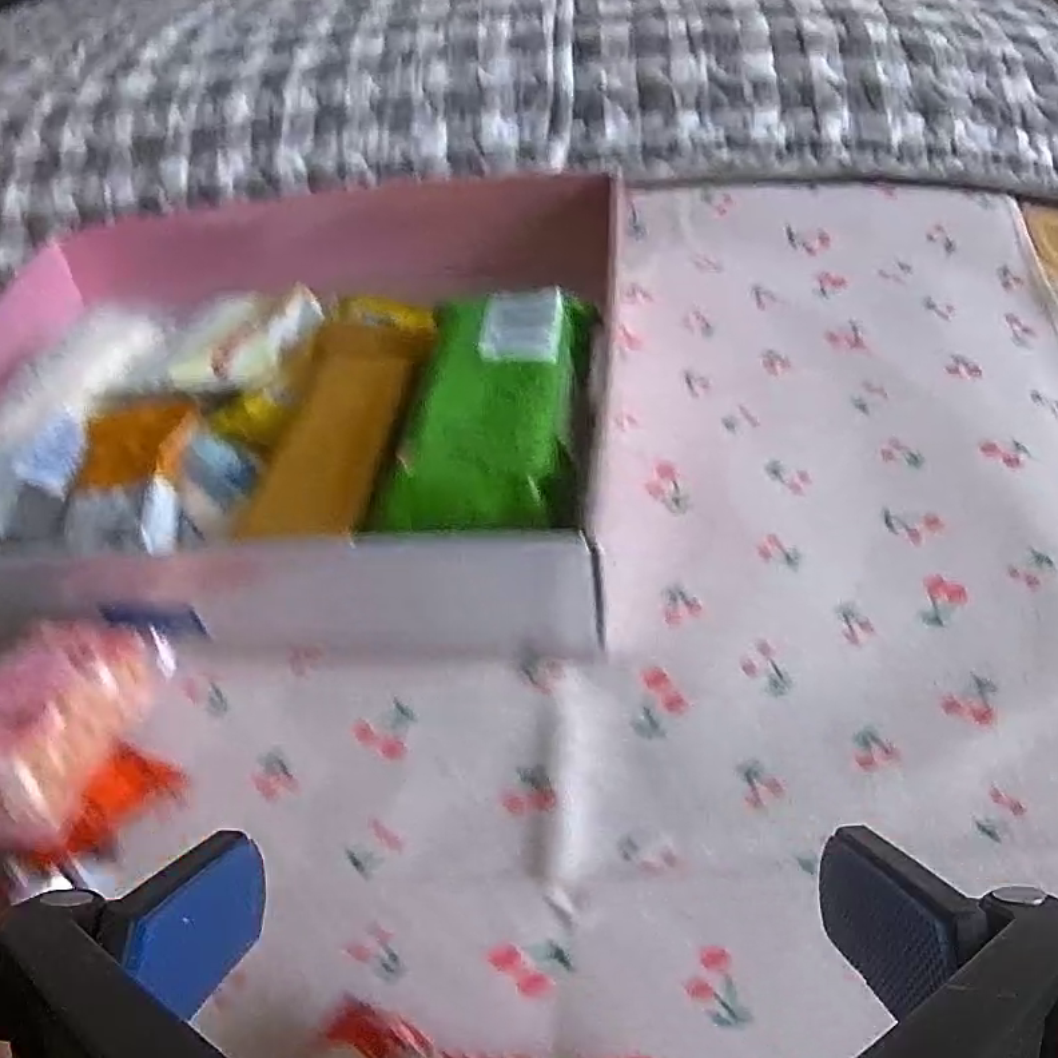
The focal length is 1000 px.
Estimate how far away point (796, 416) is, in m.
0.314
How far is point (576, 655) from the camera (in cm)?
26.0
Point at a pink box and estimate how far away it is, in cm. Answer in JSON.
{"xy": [449, 237], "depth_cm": 37.2}
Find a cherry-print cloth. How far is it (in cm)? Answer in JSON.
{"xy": [969, 611], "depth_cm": 25.6}
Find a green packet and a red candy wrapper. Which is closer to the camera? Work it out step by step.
Green packet: pixel (486, 442), depth ≈ 25.6 cm
Red candy wrapper: pixel (376, 1057), depth ≈ 17.2 cm
Compare the depths: 17.2 < 25.6
Answer: red candy wrapper
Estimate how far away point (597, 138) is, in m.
0.387
